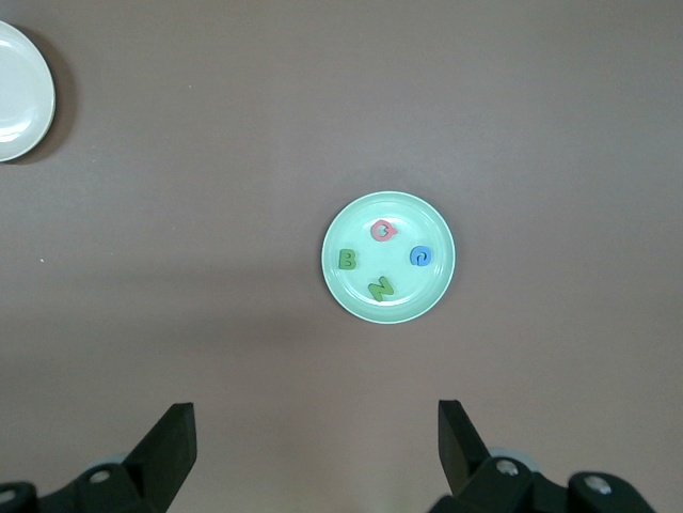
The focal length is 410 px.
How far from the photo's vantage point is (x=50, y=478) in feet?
2.244

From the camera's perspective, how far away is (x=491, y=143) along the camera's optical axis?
615 millimetres

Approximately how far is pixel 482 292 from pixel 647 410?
34.2 cm

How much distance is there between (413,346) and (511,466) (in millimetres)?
564

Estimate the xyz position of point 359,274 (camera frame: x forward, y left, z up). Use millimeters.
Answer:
(635, -23, -24)

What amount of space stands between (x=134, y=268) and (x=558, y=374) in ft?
2.269

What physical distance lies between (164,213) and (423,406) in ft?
1.665

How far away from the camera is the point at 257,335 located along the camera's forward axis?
2.137 feet

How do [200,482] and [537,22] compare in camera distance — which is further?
[200,482]

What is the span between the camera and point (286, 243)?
634 millimetres

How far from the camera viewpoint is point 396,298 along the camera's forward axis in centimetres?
63.8

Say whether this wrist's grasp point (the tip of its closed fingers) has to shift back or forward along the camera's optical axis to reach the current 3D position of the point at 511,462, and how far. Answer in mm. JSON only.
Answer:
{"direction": "back", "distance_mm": 59}

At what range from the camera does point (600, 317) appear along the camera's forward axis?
648 millimetres

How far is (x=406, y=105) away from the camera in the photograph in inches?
23.93

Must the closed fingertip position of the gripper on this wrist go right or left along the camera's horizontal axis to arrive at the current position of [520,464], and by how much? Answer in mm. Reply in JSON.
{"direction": "right", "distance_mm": 56}

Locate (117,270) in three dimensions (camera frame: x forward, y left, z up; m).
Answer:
(0.638, 0.351, -0.020)

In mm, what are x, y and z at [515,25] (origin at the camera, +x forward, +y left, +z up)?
(593, -249, 338)

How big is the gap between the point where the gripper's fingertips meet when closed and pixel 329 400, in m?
0.530

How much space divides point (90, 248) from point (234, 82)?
1.103ft

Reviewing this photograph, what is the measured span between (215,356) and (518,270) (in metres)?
0.495

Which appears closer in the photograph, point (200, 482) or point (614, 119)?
point (614, 119)

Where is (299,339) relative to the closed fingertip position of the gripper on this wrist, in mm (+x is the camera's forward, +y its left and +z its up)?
(489, 60, -68)

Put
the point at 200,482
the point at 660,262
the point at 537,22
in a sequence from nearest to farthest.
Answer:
the point at 537,22 → the point at 660,262 → the point at 200,482

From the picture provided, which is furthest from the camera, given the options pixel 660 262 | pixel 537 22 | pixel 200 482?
pixel 200 482

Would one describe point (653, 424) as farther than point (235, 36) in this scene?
Yes

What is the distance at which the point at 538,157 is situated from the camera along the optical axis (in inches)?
24.30

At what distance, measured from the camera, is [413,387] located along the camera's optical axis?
66.3cm
